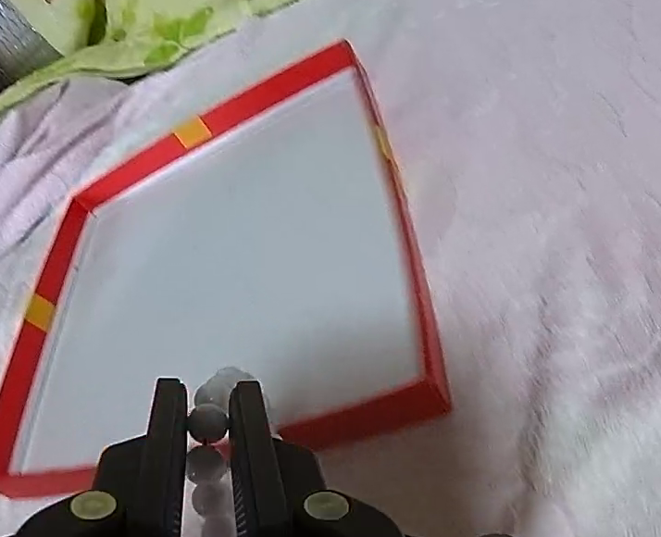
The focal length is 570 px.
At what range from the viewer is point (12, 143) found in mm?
577

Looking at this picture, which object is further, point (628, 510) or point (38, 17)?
point (38, 17)

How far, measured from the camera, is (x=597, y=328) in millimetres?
209

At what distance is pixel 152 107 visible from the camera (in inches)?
23.39

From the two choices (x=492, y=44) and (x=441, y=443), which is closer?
(x=441, y=443)

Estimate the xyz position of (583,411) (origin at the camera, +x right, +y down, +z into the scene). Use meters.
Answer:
(0.094, 0.051, 0.189)

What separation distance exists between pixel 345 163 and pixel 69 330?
223 mm

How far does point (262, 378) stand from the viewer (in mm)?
265

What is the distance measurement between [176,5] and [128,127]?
224 mm

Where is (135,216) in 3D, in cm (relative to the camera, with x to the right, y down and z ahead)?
(-15.1, -4.1, 42.3)

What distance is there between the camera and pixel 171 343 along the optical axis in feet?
1.017

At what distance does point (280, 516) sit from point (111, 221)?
407 millimetres

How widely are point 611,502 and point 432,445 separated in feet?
0.245

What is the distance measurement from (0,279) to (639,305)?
54.5cm

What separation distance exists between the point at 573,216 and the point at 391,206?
9.6 cm

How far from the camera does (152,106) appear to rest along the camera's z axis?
59.9 centimetres

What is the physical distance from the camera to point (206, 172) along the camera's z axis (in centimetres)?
40.5

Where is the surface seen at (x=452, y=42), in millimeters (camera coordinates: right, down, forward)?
(92, -157, 376)

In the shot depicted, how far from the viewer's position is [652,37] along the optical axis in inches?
11.16

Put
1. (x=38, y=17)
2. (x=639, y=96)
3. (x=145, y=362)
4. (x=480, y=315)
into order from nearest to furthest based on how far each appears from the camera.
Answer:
1. (x=480, y=315)
2. (x=639, y=96)
3. (x=145, y=362)
4. (x=38, y=17)

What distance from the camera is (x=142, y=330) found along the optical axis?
0.330 metres

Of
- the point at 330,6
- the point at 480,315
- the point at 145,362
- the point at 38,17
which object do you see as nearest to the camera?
the point at 480,315

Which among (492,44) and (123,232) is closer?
(492,44)
